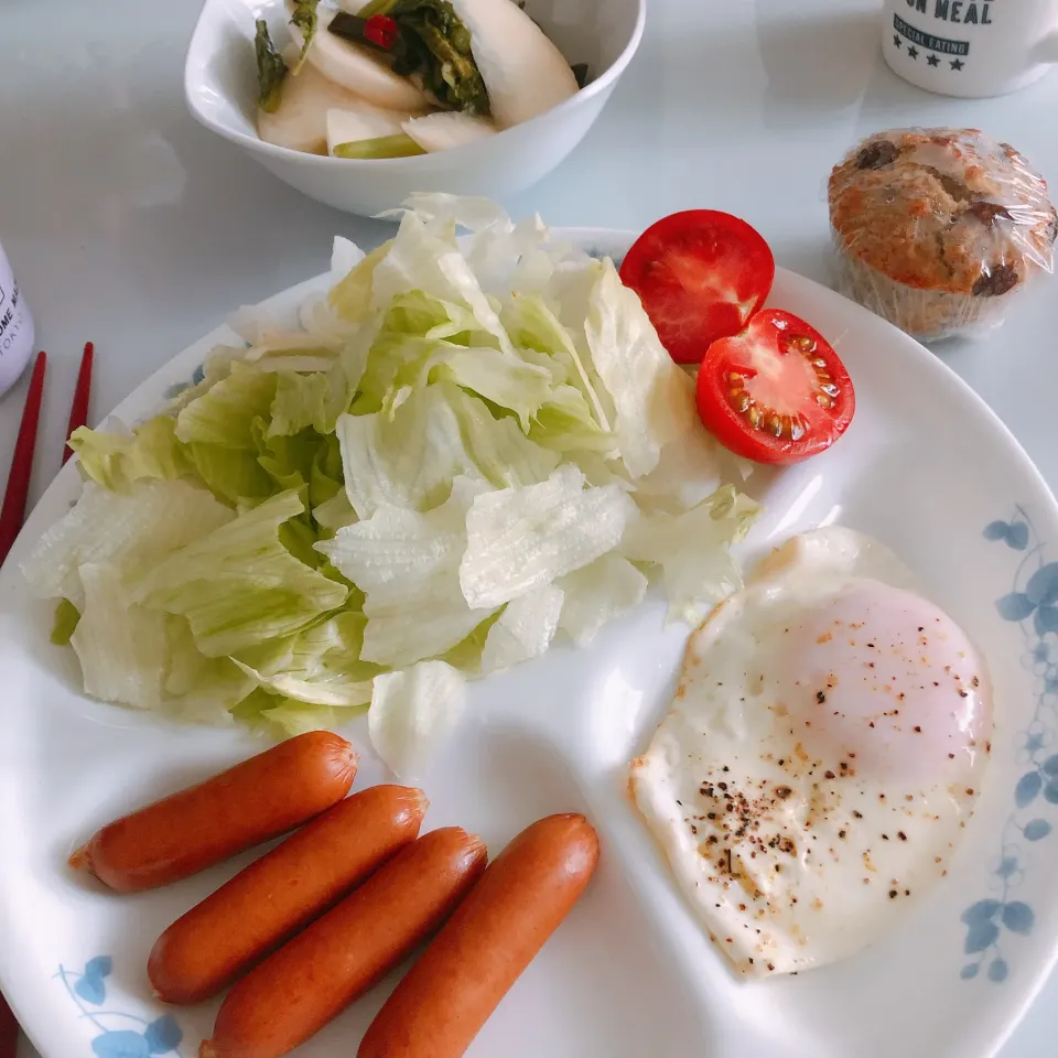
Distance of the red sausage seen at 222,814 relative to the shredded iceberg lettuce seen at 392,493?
Approx. 8.7 cm.
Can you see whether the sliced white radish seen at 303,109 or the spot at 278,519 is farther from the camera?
The sliced white radish seen at 303,109.
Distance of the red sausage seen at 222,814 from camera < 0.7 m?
Yes.
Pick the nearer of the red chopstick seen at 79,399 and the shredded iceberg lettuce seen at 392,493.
The shredded iceberg lettuce.
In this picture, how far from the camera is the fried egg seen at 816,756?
Approx. 37.2 cm.
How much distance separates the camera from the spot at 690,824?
Approx. 36.3 cm.
